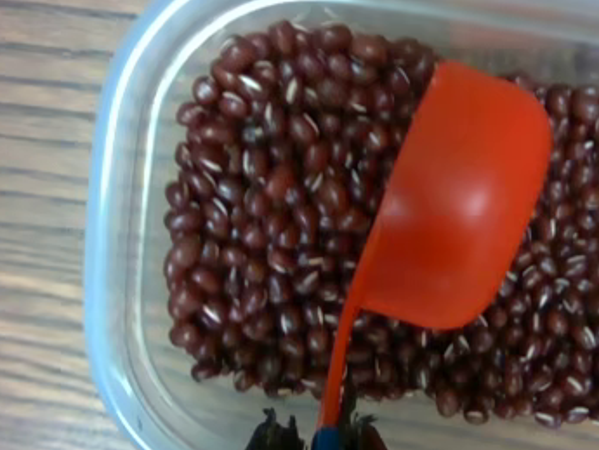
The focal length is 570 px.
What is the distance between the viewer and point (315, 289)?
0.465 feet

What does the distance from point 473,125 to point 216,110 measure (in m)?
0.063

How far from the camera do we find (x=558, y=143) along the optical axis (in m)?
0.143

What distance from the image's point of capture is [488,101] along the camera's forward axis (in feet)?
0.420

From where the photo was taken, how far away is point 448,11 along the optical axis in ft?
0.549

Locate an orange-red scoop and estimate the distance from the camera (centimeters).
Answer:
(459,198), 12.4 centimeters

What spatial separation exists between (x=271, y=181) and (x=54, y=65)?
86 millimetres

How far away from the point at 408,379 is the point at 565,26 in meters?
0.114

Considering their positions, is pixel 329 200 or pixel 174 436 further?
pixel 174 436

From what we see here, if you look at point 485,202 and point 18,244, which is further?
point 18,244

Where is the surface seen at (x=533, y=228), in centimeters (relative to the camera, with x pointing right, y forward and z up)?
(6.3, 14.8, -0.1)

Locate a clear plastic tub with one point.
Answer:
[113,198]

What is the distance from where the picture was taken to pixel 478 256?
0.126 m

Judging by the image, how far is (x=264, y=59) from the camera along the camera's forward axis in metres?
0.144

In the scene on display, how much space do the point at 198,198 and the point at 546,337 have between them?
0.100 meters

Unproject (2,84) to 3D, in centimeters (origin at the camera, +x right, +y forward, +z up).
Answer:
(-8.9, 17.7, 4.2)

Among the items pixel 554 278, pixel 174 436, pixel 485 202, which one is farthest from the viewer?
pixel 174 436

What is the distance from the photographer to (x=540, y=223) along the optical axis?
0.147 metres

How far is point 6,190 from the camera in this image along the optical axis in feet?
0.600
